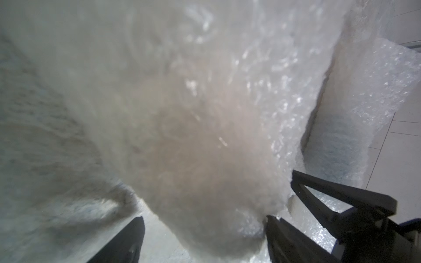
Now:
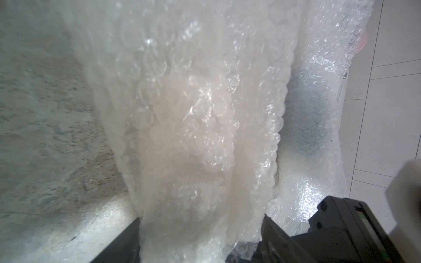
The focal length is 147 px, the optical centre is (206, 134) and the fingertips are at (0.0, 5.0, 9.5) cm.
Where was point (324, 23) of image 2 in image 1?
[373, 79]
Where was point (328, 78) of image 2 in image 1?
[365, 131]
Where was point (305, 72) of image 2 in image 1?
[343, 120]
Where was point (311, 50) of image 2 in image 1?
[354, 101]
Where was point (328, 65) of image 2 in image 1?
[367, 119]
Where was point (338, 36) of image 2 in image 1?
[383, 93]
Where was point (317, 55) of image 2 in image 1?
[359, 107]
